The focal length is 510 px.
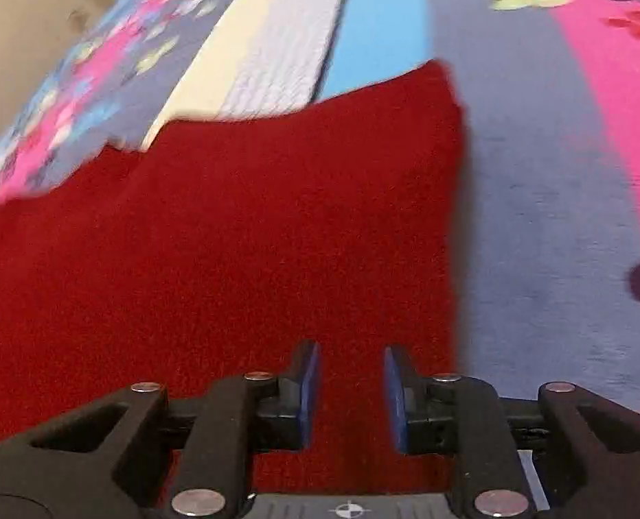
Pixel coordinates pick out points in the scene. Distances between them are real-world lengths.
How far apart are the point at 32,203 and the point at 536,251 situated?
0.462 meters

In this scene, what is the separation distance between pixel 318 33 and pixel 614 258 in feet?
1.334

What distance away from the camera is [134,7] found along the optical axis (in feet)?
3.208

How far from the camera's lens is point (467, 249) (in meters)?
0.269

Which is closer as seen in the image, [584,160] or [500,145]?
[584,160]

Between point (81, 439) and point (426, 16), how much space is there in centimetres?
48.4

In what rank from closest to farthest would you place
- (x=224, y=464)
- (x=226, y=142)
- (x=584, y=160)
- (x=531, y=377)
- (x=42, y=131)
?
(x=224, y=464)
(x=531, y=377)
(x=584, y=160)
(x=226, y=142)
(x=42, y=131)

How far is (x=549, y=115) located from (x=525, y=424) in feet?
0.922

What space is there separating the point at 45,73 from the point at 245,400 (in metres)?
2.157

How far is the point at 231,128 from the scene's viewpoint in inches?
15.37

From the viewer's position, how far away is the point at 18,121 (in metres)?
0.795

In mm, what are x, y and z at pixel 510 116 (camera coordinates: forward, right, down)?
(323, 128, -97)

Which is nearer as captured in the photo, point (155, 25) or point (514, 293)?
point (514, 293)

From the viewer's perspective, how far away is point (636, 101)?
289 millimetres

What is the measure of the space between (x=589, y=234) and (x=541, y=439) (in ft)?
0.645

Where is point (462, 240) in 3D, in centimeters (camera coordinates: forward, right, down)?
(27.4, 7.8, -1.0)

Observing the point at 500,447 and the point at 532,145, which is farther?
the point at 532,145

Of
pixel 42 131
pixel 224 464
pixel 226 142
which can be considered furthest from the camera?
pixel 42 131

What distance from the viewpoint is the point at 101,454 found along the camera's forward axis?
0.068 m

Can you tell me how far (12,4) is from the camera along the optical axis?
1.591 meters

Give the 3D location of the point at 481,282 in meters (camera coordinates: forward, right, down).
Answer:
(0.254, 0.082, 0.012)

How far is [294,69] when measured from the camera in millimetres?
478

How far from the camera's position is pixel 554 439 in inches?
3.06
